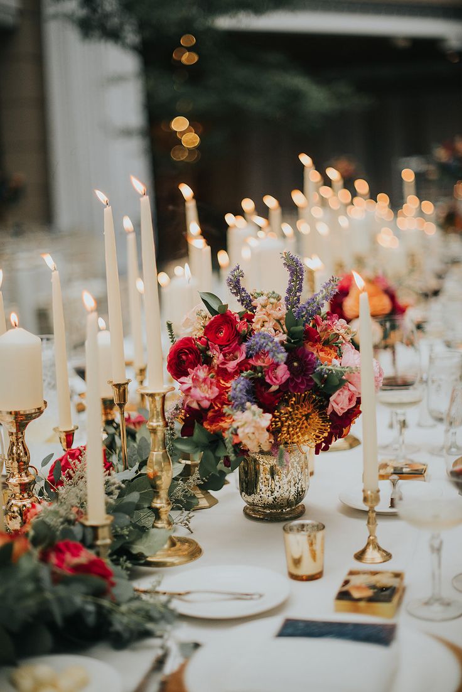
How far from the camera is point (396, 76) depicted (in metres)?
12.2

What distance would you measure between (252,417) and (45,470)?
445 millimetres

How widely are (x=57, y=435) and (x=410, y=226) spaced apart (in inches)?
93.0

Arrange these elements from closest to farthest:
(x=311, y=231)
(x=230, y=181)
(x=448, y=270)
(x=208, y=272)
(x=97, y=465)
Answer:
(x=97, y=465) → (x=208, y=272) → (x=311, y=231) → (x=448, y=270) → (x=230, y=181)

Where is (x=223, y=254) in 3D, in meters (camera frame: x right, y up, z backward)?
(-0.02, 0.20, -1.82)

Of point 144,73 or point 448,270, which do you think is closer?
point 448,270

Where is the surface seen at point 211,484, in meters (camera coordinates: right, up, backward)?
(-0.03, -0.23, -1.34)

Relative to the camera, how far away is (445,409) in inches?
68.2

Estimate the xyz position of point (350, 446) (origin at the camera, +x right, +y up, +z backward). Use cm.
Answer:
(25, -21, -174)

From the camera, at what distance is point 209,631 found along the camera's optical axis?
37.3 inches

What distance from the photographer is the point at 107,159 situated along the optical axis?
28.4ft

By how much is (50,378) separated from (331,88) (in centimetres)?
887

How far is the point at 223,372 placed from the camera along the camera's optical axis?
1.23 metres

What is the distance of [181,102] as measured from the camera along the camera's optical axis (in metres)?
8.98

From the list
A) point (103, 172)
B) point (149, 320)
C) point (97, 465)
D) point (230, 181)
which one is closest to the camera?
point (97, 465)

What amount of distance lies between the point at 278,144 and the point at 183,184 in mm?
11193

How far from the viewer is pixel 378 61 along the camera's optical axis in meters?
12.2

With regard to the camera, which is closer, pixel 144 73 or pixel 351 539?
pixel 351 539

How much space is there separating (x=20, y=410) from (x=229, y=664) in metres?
0.50

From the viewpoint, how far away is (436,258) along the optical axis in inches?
159

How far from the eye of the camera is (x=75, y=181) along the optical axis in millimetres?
8805

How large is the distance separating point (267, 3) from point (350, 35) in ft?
10.8
